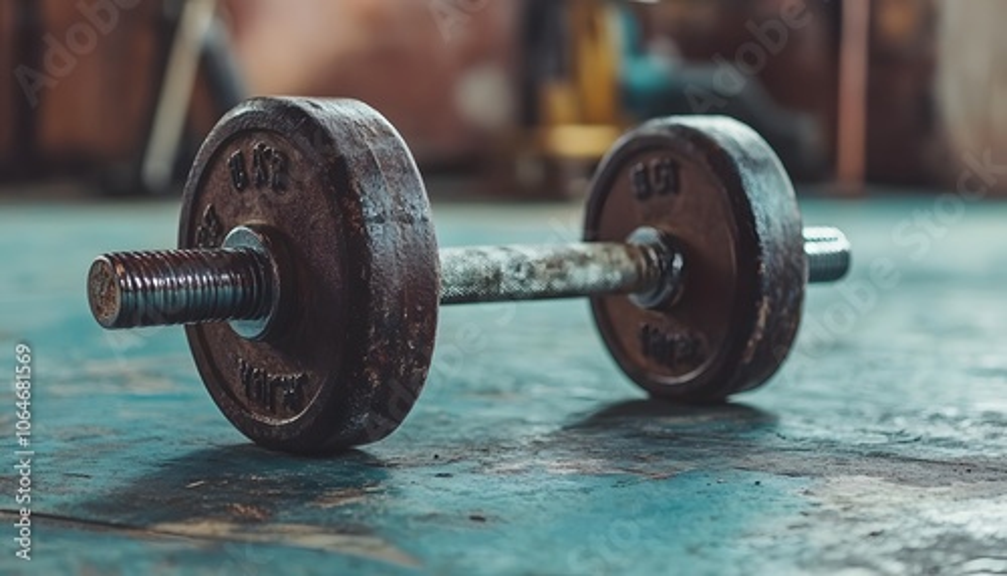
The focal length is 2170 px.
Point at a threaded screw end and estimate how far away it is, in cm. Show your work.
Pixel: (180, 286)
Edge pixels: (87, 291), (270, 282)
Size in pixels = √((270 − 87)² + (291 − 282)²) = 183 px
Actual size ≈ 7.8 cm
Distance from the camera = focal length × actual size / size in pixels = 2170 × 7.8 / 183 = 92.5 cm
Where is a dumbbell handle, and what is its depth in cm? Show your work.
Pixel: (464, 276)
Edge pixels: (89, 289), (844, 258)
Size in pixels = √((844 − 89)² + (289 − 258)²) = 756 px
Actual size ≈ 34.1 cm
Distance from the camera = focal length × actual size / size in pixels = 2170 × 34.1 / 756 = 97.9 cm
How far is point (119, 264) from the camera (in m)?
0.920
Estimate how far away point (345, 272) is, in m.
0.909
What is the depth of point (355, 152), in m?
0.924
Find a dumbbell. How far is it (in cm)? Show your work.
Pixel: (377, 274)
Edge pixels: (93, 280), (848, 250)
Size in pixels = √((848 − 93)² + (280 − 250)²) = 756 px
Actual size ≈ 33.7 cm
Distance from the camera = focal length × actual size / size in pixels = 2170 × 33.7 / 756 = 96.7 cm
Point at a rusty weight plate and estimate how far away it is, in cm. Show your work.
Pixel: (325, 264)
Edge pixels: (301, 99), (333, 450)
Size in pixels = √((333 − 301)² + (450 − 99)²) = 352 px
Actual size ≈ 15.1 cm
Distance from the camera = focal length × actual size / size in pixels = 2170 × 15.1 / 352 = 93.1 cm
